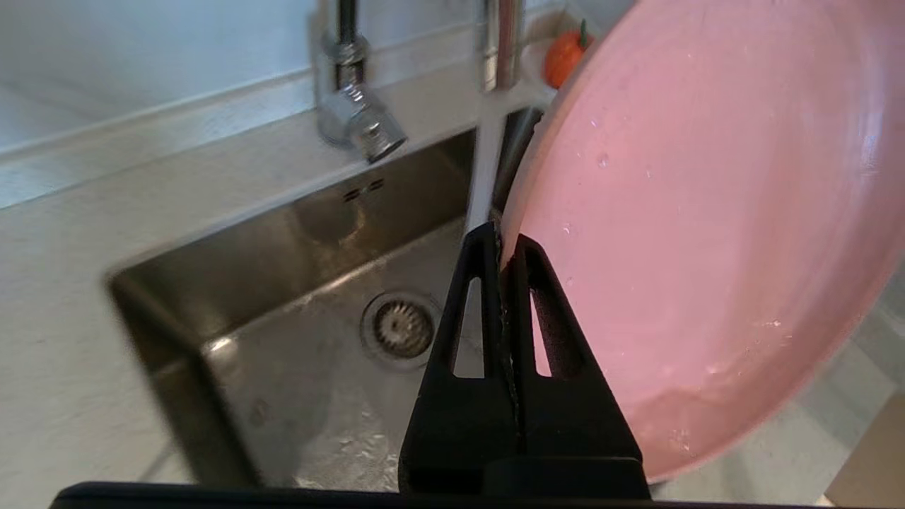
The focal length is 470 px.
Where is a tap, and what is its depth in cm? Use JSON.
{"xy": [356, 122], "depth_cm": 41.6}
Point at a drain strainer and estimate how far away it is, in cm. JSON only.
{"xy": [400, 319], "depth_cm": 67.7}
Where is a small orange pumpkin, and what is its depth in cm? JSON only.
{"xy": [570, 44], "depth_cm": 57.7}
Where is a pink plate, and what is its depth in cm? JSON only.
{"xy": [708, 199], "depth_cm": 17.7}
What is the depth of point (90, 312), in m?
0.366
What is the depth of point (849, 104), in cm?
17.3
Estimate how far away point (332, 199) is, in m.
0.512
